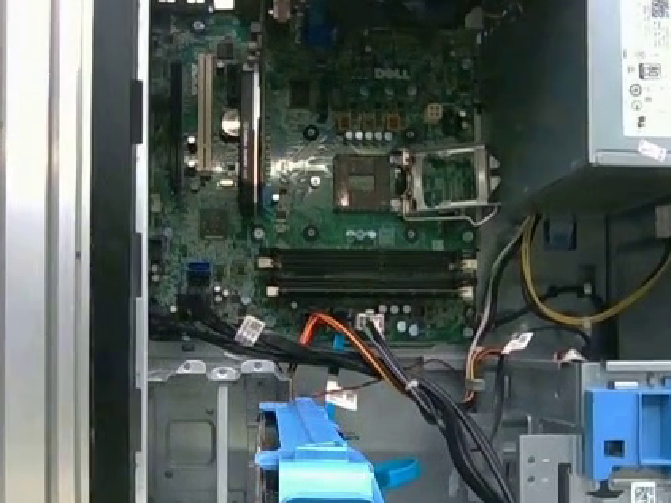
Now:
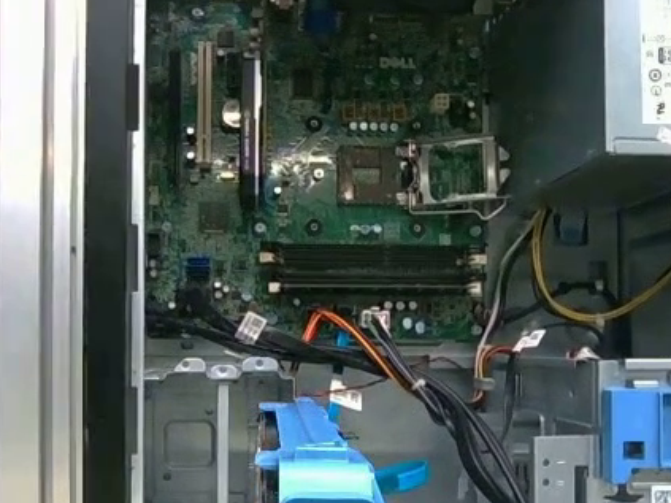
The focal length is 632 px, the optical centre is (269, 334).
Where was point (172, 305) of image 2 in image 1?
[173, 309]
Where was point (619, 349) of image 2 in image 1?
[605, 351]
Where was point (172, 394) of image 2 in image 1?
[173, 395]
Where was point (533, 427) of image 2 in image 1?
[521, 426]
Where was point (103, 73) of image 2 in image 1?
[109, 87]
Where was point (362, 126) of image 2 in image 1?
[357, 135]
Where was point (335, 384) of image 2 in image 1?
[331, 385]
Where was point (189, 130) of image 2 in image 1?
[190, 140]
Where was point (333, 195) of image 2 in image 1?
[330, 202]
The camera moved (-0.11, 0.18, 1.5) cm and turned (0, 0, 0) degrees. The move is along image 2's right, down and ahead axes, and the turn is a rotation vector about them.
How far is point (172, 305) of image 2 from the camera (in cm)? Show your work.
Same point in image 1: (173, 309)
Lens distortion: small
With the camera's turn undone = (173, 309) rotated by (0, 0, 0) degrees = (173, 309)
Shift in y = 309 − 305 = 4 px, too small to triangulate
Depth by eye ≈ 43.5 cm
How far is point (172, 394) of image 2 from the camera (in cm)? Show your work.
Same point in image 1: (173, 395)
Lens distortion: small
With the camera's turn undone = (173, 395) rotated by (0, 0, 0) degrees = (173, 395)
Shift in x = 173 − 172 = 1 px, too small to triangulate
Depth by eye ≈ 45.8 cm
